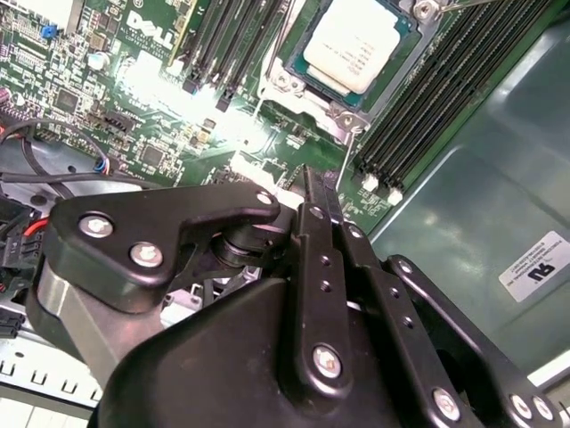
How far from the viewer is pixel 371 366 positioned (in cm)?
7.7

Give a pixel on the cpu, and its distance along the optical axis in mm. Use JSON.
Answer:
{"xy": [360, 42], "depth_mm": 192}

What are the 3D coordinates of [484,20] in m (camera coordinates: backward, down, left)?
(-0.193, -0.106, -0.112)

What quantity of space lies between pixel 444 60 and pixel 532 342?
0.512ft

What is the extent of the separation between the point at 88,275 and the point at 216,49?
0.167 meters

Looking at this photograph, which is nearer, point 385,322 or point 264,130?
point 385,322

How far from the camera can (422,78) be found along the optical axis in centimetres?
20.8

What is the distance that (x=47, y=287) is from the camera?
71mm

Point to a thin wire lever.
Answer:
(343, 167)

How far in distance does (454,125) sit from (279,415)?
8.60 inches

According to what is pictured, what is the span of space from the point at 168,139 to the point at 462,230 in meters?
0.184

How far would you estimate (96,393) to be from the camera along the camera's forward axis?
232mm

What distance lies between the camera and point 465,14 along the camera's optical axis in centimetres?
19.2

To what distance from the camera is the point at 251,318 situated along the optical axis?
73 millimetres

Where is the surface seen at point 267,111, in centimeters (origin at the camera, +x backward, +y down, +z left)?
(-21.9, -6.3, 1.0)

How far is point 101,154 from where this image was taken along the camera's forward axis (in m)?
0.215

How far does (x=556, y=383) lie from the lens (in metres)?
0.118

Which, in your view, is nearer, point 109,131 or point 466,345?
point 466,345

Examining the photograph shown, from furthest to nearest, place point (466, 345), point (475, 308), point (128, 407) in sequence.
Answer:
point (475, 308) > point (466, 345) > point (128, 407)
